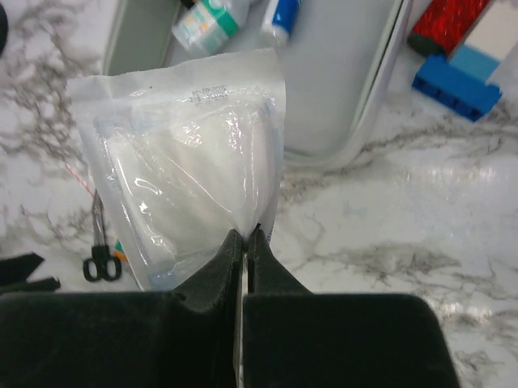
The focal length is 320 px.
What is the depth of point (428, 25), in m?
0.260
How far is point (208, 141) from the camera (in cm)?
14.5
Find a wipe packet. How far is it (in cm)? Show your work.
Pixel: (182, 139)
Edges: (97, 188), (281, 157)
Span in pixels = sqrt((281 - 97)^2 + (188 - 157)^2) = 187 px
Real span ≈ 8.8 cm
Distance from the camera = focal length * real span / span in pixels = 320 * 8.8 / 187 = 15.1 cm
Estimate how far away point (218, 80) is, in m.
0.147
